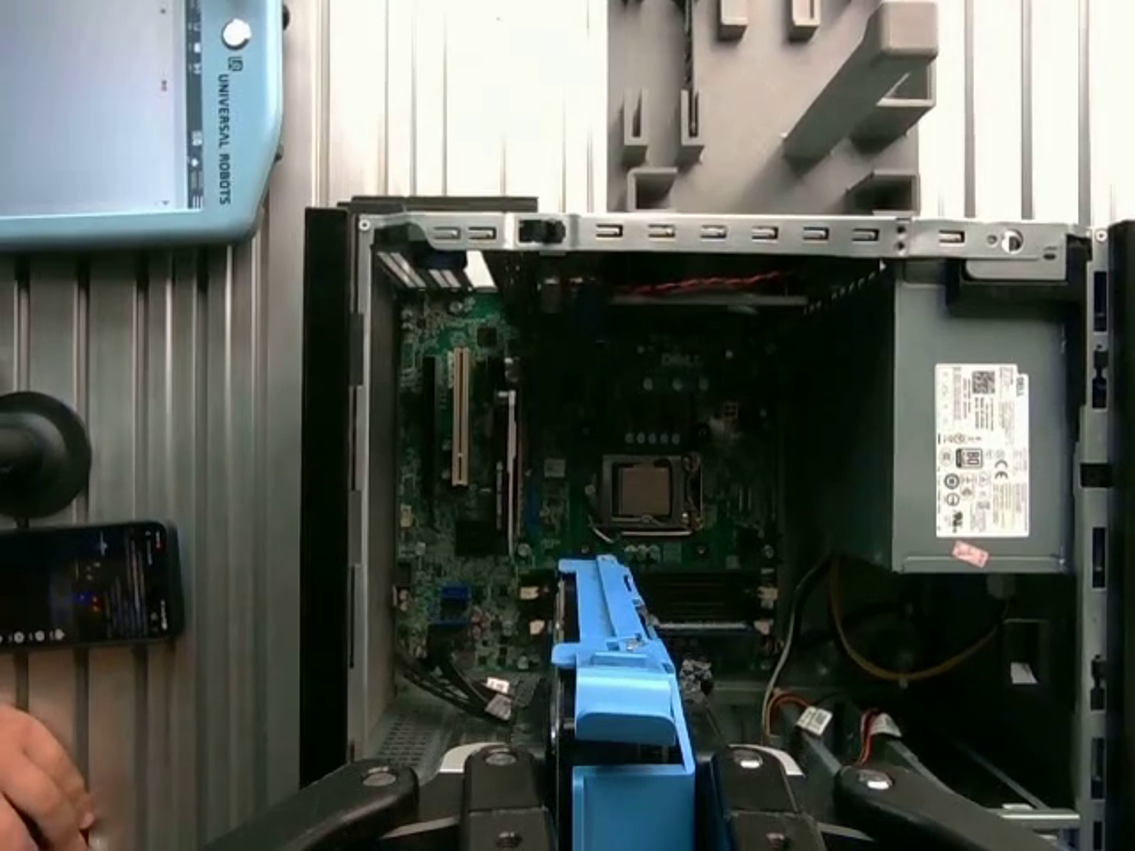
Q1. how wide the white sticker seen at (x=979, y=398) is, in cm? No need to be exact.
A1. 4 centimeters

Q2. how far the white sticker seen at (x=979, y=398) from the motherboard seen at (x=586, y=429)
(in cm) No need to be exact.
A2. 22 centimeters

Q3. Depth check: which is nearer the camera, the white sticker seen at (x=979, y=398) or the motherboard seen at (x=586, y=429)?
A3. the white sticker

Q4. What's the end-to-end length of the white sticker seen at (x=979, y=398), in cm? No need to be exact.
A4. 8 centimeters

